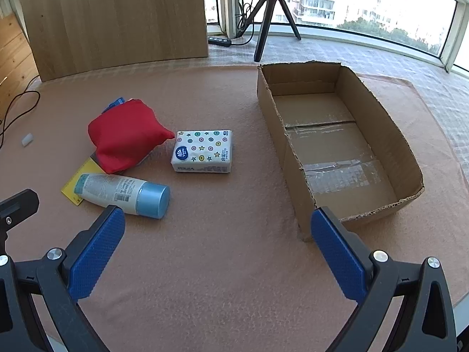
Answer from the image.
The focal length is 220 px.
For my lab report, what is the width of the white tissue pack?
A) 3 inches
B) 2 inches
A) 3 inches
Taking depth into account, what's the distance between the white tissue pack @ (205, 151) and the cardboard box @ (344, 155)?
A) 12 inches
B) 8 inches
B) 8 inches
